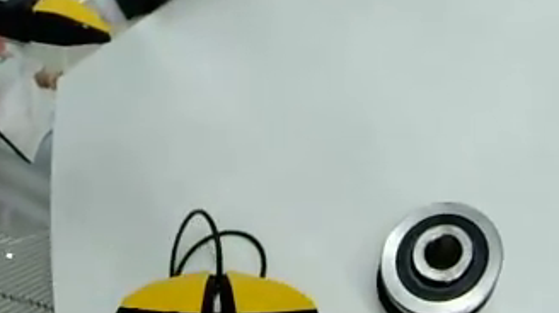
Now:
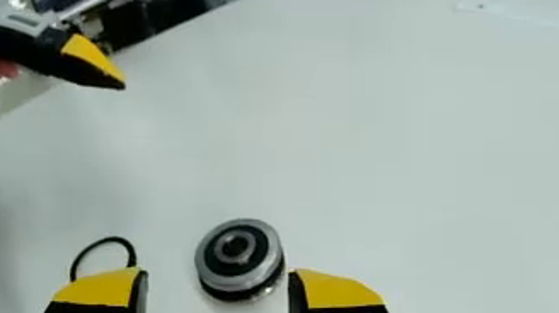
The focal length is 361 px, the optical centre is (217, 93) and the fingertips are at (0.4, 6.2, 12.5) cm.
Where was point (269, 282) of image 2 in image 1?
[480, 307]
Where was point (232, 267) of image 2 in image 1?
[438, 286]
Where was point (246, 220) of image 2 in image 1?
[449, 205]
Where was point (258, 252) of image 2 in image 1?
[475, 263]
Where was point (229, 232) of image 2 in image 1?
[433, 226]
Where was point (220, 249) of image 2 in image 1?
[421, 254]
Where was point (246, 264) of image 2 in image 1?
[458, 282]
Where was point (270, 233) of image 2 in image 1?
[488, 231]
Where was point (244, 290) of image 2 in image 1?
out of view
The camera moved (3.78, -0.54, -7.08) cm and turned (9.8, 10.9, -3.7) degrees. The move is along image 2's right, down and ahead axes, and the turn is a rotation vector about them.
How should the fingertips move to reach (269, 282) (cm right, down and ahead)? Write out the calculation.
Match in image 1: (480, 307)
Lens distortion: too large to triangulate
Depth by eye ≈ 14.4 cm
Right of the camera ≈ 2.3 cm
Down from the camera ≈ 8.4 cm
Offset = (right, down, depth) - fingertips = (2.3, 8.4, 14.4) - (0.4, 6.2, 12.5) = (1.9, 2.2, 1.9) cm
Would closing now pinch that exact spot? no
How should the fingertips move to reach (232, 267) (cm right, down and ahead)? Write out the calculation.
Match in image 1: (438, 286)
Lens distortion: too large to triangulate
Depth by eye ≈ 14.9 cm
Right of the camera ≈ 0.7 cm
Down from the camera ≈ 7.9 cm
Offset = (right, down, depth) - fingertips = (0.7, 7.9, 14.9) - (0.4, 6.2, 12.5) = (0.3, 1.7, 2.4) cm
Would closing now pinch that exact spot? no
